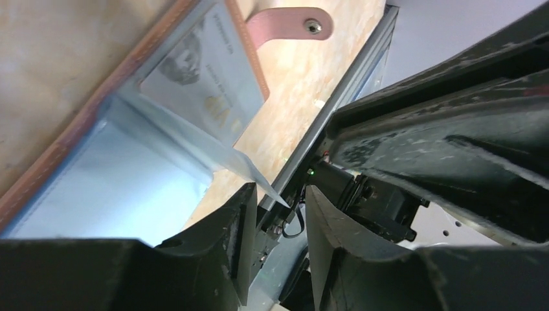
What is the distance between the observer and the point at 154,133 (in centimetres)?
13.3

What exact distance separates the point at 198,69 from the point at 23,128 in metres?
0.078

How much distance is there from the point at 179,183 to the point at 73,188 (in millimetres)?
58

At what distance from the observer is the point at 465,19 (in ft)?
1.353

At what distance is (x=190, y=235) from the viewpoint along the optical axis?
0.079 m

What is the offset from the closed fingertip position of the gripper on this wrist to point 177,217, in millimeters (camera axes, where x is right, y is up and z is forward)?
(-64, -19, 26)

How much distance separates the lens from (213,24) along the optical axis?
0.141 metres

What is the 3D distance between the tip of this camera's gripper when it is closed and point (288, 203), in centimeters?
24.2

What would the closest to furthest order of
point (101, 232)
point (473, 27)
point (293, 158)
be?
point (101, 232) → point (293, 158) → point (473, 27)

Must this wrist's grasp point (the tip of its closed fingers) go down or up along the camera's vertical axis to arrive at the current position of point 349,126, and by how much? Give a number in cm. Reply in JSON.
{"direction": "up", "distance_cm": 2.9}

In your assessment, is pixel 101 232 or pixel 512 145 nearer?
pixel 512 145

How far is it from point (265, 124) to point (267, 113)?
0.011 m

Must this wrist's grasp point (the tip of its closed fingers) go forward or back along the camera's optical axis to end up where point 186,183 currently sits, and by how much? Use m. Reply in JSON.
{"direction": "forward", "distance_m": 0.019}

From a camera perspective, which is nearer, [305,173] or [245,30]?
[245,30]

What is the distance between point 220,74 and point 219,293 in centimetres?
12.8

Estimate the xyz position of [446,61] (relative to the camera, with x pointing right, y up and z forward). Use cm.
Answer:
(5.5, 3.1, 9.1)

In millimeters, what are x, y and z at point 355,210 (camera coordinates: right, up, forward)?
(92, -67, 337)

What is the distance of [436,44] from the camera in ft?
1.552

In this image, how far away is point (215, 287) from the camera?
0.061 m

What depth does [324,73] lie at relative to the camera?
0.308 metres

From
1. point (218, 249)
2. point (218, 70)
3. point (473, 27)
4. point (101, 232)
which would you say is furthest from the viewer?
point (473, 27)

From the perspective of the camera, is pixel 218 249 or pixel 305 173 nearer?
pixel 218 249

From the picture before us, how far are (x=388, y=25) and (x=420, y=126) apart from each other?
0.448 meters

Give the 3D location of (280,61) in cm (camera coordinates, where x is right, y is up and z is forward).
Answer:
(0.1, 7.3, 21.5)

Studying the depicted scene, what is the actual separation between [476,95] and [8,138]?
0.144 meters

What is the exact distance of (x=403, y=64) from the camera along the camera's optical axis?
54.8 centimetres

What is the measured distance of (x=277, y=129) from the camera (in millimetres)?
269
